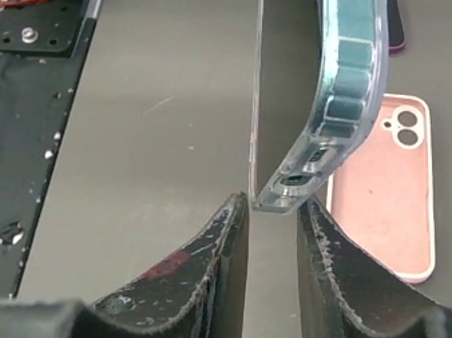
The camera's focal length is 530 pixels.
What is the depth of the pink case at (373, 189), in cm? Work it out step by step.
Physical span ≈ 7.7 cm
Edge pixels: (327, 191), (430, 188)
Apparent span = √((430 − 327)² + (191 − 188)²) = 103 px
Distance from the camera = focal length × physical span ÷ apparent span = 530 × 7.7 ÷ 103 = 39.6 cm
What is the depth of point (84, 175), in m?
0.39
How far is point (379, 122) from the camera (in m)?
0.42
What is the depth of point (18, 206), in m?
0.38
